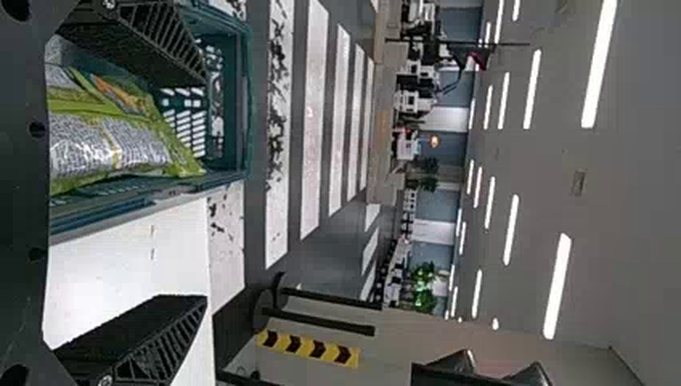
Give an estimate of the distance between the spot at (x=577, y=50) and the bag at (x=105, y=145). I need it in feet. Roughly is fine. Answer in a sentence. Taking depth into account, the spot at (x=577, y=50) and the bag at (x=105, y=145) are 17 ft apart.
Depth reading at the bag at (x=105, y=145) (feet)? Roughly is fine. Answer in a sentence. The depth of the bag at (x=105, y=145) is 1 ft.
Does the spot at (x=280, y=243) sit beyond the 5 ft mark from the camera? Yes.
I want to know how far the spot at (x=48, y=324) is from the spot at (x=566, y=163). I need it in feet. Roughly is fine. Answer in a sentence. Going straight from the spot at (x=48, y=324) to the spot at (x=566, y=163) covers 15 ft.
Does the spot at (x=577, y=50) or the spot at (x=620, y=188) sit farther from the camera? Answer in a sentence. In terms of distance to the camera, between the spot at (x=577, y=50) and the spot at (x=620, y=188) the larger belongs to the spot at (x=577, y=50).
